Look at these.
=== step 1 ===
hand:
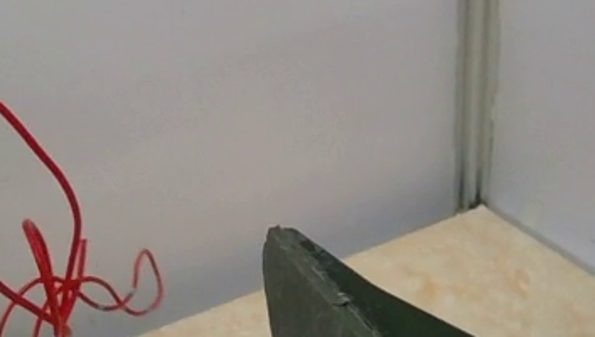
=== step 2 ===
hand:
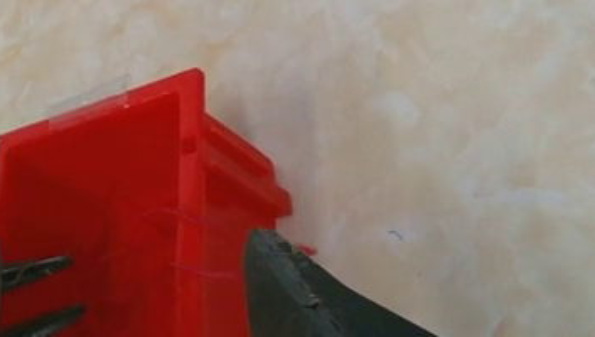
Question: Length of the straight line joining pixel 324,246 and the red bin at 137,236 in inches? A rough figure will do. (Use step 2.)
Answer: 4 inches.

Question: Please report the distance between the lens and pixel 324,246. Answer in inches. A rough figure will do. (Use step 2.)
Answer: 13 inches.

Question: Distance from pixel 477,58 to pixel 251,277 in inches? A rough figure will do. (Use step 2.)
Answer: 8 inches.

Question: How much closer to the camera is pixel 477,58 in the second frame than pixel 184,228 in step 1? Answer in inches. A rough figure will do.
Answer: 20 inches.

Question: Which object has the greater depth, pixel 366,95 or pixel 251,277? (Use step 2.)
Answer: Pixel 366,95.

